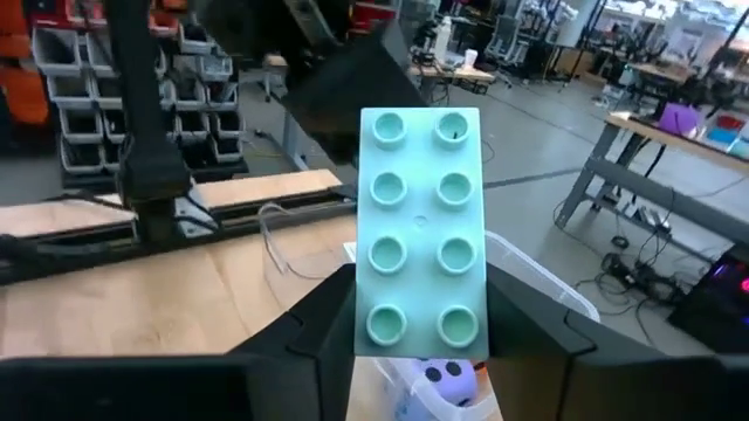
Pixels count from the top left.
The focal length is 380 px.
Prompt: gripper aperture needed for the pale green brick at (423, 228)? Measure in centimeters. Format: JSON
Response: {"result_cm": 3.2}

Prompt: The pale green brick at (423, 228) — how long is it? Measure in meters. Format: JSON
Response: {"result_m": 0.065}

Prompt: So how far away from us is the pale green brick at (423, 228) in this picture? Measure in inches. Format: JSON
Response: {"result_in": 3.8}

